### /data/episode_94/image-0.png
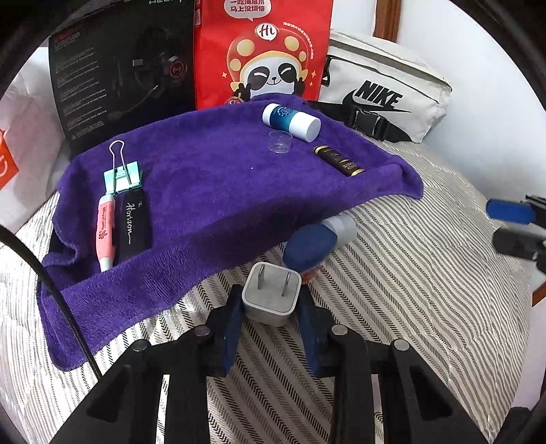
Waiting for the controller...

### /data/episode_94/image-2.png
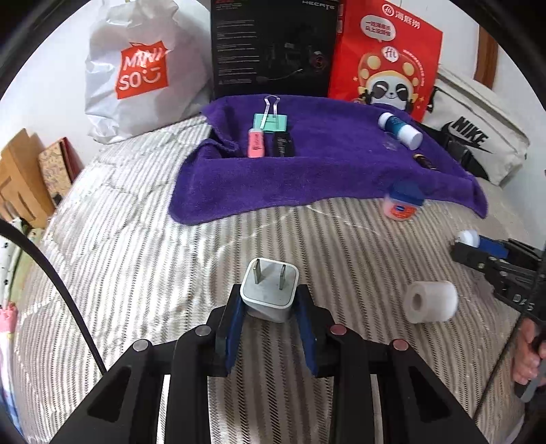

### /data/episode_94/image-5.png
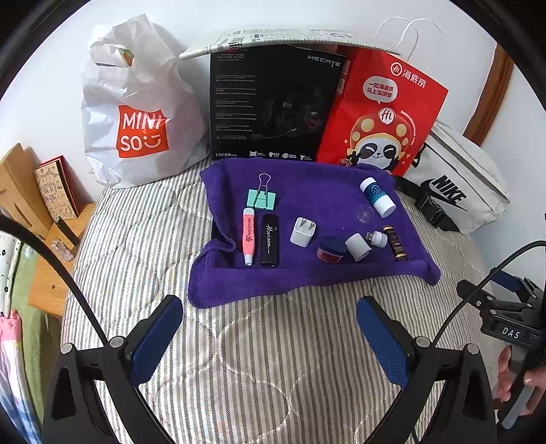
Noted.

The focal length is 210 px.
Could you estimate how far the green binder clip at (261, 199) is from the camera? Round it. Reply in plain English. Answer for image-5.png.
Approximately 32 cm.
